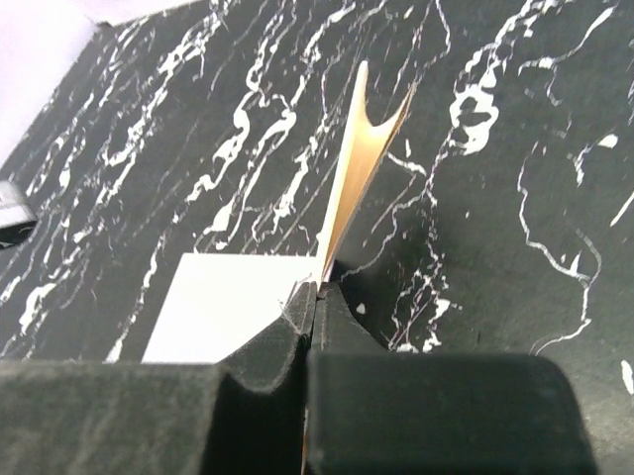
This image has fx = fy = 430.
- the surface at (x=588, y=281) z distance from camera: 15.1 centimeters
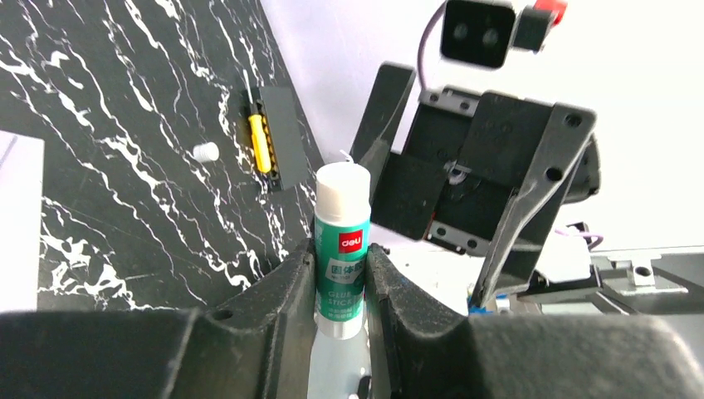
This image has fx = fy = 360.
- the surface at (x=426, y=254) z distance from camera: 57.3 centimeters
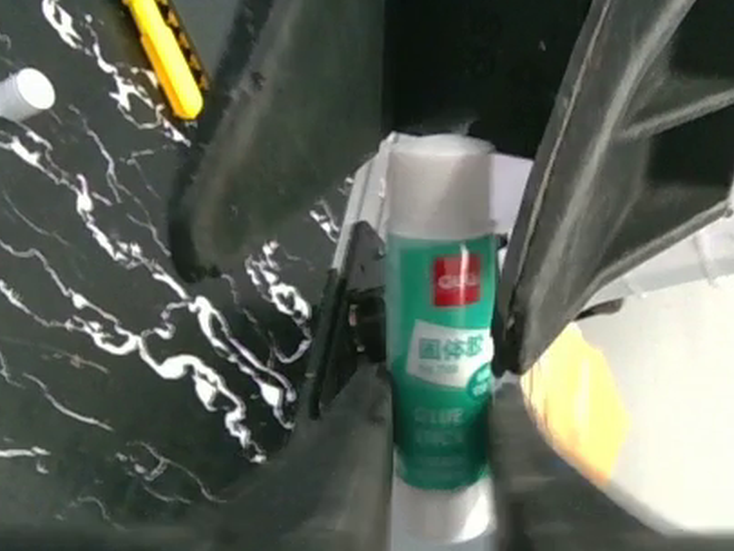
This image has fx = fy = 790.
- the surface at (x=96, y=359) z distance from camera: 42.3 centimeters
